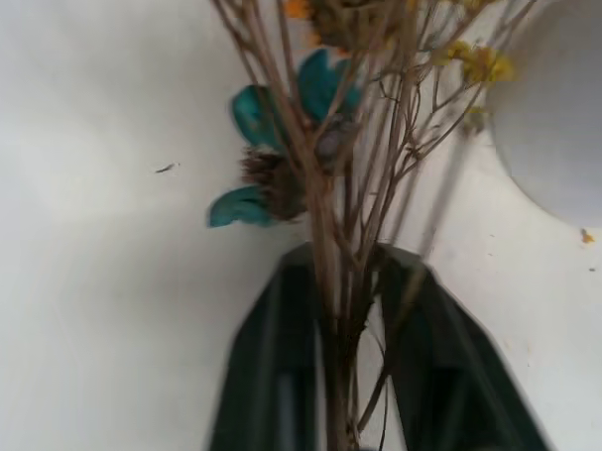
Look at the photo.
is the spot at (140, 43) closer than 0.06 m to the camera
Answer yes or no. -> No.
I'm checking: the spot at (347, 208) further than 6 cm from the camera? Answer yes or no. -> Yes.
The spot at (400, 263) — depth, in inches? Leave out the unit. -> 3.2
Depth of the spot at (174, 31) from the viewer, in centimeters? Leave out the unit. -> 10.6
